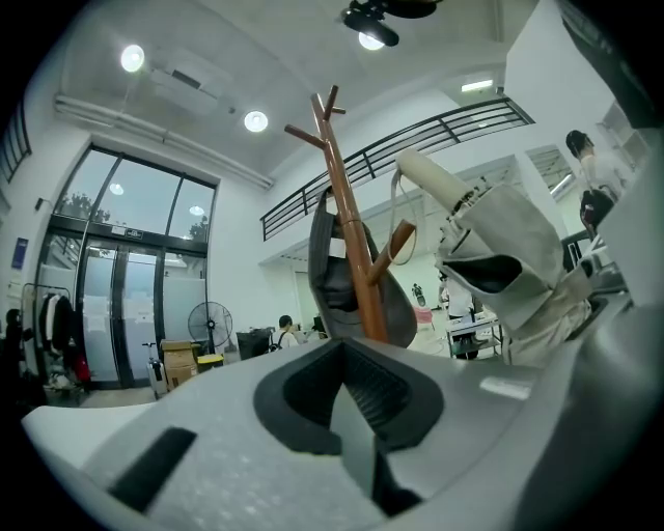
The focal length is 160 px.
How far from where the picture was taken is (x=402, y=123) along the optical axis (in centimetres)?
220.0

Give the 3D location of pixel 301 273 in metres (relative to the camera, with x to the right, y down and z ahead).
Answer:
(-0.971, 0.261, 4.374)

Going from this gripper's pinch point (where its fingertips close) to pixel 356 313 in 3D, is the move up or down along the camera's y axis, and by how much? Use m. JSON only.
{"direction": "down", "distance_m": 0.033}

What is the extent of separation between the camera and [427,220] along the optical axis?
10.285 feet

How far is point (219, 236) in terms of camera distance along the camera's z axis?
2862mm

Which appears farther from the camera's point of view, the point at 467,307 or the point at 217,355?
the point at 217,355

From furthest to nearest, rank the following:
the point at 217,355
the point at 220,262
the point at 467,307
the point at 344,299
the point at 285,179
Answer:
the point at 285,179 > the point at 220,262 > the point at 217,355 > the point at 467,307 > the point at 344,299

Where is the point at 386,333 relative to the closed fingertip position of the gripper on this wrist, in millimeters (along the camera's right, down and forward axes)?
(60, 40, 85)

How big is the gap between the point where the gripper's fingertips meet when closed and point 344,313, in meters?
0.154

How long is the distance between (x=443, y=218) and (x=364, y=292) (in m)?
3.920

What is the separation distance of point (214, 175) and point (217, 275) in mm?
2416

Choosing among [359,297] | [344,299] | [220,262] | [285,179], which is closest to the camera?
[359,297]

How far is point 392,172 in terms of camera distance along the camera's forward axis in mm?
2067

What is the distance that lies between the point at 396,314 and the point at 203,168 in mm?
4611

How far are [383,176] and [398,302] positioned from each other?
245.6cm

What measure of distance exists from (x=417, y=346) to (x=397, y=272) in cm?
276.1

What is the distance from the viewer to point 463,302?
5.616 feet

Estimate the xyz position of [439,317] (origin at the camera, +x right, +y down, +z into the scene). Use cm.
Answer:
(319.3, 166.1, 417.5)

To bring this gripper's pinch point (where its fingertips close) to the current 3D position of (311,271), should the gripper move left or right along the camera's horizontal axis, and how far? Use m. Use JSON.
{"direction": "left", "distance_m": 0.047}

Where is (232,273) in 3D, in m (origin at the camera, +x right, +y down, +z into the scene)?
(-2.142, 0.192, 2.926)

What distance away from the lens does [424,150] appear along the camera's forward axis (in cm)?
196.8

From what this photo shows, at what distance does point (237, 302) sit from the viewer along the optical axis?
283.6cm

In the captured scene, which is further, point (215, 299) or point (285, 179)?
point (285, 179)

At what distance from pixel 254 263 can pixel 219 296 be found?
42.04 inches

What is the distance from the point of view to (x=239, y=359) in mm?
2342

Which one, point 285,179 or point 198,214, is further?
point 285,179

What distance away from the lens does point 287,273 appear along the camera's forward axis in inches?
158.95
